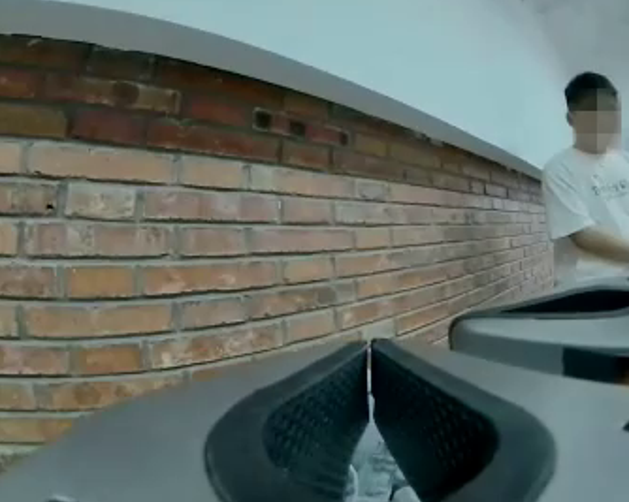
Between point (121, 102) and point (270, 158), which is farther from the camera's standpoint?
point (270, 158)

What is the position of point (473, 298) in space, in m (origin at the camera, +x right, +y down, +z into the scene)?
(0.542, 0.178, 0.887)

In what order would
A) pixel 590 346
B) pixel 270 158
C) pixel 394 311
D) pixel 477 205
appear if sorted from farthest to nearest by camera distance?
pixel 477 205
pixel 394 311
pixel 270 158
pixel 590 346

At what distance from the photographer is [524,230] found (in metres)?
1.166

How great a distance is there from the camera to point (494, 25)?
2.658ft

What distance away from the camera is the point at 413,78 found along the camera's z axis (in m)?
0.520

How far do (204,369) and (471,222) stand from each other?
34.95 inches

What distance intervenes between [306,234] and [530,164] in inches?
40.52

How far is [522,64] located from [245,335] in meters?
1.598

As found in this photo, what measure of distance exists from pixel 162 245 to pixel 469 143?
820 mm

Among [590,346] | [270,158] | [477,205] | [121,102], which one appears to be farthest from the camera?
[477,205]

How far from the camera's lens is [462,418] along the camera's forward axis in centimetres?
6.3

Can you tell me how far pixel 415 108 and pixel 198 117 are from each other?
42.7 cm

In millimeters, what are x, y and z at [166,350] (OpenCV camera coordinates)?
(-235, 160, 435)

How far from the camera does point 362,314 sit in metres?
0.632

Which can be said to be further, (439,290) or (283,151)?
(439,290)

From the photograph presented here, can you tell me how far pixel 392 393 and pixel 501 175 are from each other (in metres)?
1.267

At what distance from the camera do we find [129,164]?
39.7 cm

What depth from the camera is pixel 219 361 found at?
47.7 centimetres

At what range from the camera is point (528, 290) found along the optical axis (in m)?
1.194

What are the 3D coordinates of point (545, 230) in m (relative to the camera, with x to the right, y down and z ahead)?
(1.388, -0.089, 1.371)

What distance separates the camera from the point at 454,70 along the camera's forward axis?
0.616 meters

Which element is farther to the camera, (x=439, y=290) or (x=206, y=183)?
(x=439, y=290)
